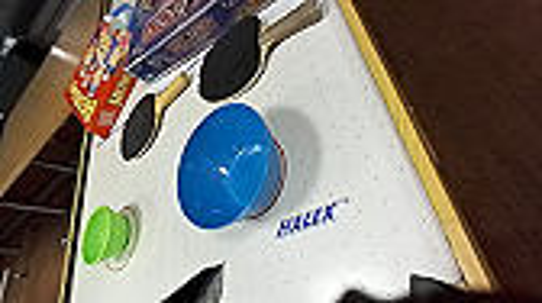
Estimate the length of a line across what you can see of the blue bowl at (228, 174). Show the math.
True size ~ 13.5 cm
Endpoints: (203, 123), (248, 213)
Size in pixels = sqrt((248 - 203)**2 + (213 - 123)**2) = 101 px
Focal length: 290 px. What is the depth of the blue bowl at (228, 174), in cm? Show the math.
Depth = focal length * true size / size in pixels = 290 * 13.5 / 101 = 38.8 cm
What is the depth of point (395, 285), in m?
0.25
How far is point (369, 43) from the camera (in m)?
0.32
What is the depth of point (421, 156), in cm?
25.5
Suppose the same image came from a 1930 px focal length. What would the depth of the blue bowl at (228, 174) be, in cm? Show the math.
Depth = focal length * true size / size in pixels = 1930 * 13.5 / 101 = 258.0 cm
